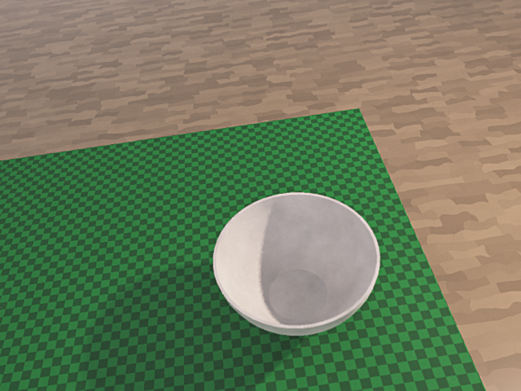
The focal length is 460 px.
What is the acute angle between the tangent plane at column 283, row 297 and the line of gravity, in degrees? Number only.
90
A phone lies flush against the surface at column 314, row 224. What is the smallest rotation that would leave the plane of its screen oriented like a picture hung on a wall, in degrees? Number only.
30
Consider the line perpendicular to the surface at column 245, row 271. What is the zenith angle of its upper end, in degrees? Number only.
52
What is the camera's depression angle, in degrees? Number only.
46
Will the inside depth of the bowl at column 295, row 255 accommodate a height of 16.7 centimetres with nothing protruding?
No
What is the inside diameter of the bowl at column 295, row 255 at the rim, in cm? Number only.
16.0
